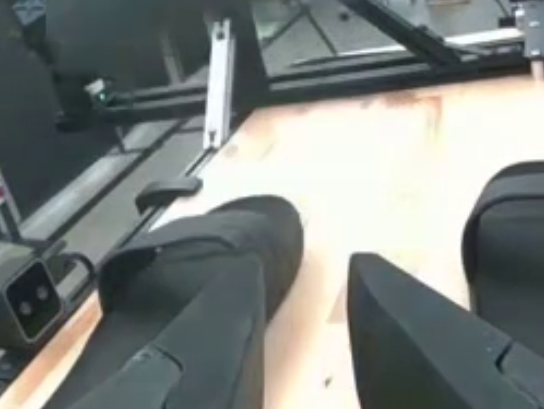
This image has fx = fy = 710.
Tell me the distance from the viewpoint to the point at (420, 405). Roughly is fine. 77mm
depth from camera for the point at (247, 285)
Roughly is fine. 93mm
Of the point at (68, 329) and the point at (151, 213), which has the smaller depth? the point at (68, 329)
I'd like to know the distance between the point at (151, 213) and the point at (71, 211). Roughly is fine. 2601mm
